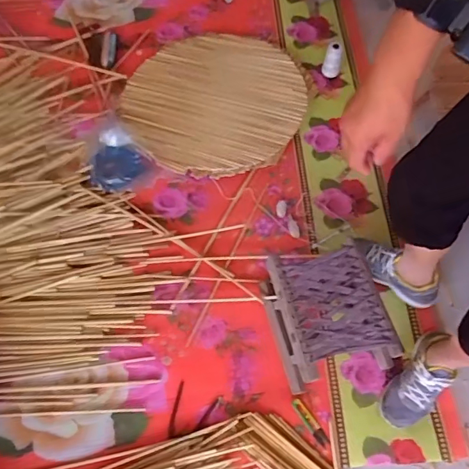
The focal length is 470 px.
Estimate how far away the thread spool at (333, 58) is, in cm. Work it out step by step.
Edge pixels: (335, 41), (329, 78)
Actual size across the line of sight ≈ 11.6 cm
Size in the image = √((335 - 329)² + (78 - 41)²) = 37 px
Distance from the camera = focal length × actual size / size in the image = 470 × 11.6 / 37 = 147.4 cm
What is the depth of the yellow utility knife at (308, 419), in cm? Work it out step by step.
Edge pixels: (293, 398), (327, 445)
Actual size across the line of sight ≈ 12.9 cm
Size in the image = √((327 - 293)² + (445 - 398)²) = 58 px
Distance from the camera = focal length × actual size / size in the image = 470 × 12.9 / 58 = 104.5 cm
